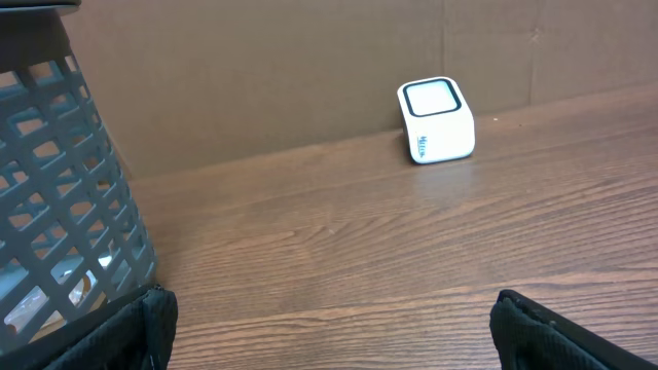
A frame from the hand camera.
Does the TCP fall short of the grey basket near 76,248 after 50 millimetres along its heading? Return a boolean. true
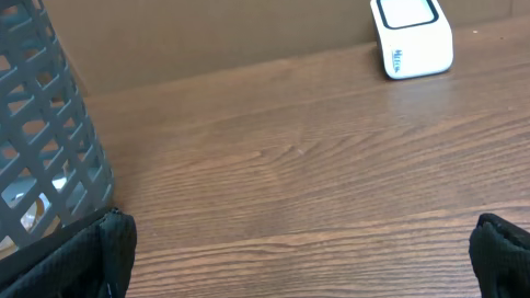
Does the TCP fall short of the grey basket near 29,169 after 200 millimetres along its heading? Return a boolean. false
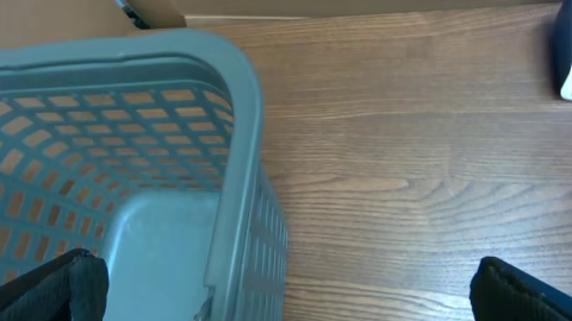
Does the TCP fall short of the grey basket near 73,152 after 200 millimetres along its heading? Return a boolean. true
